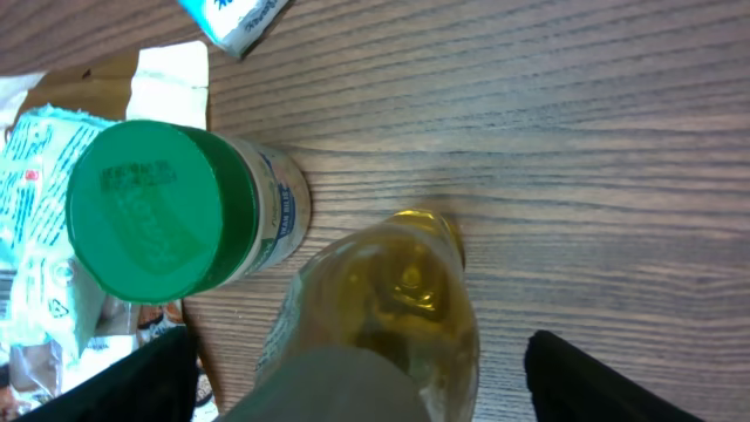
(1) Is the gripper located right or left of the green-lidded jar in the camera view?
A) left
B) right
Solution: B
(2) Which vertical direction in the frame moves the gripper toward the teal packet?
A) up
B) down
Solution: A
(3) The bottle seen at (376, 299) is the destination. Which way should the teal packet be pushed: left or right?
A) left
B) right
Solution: B
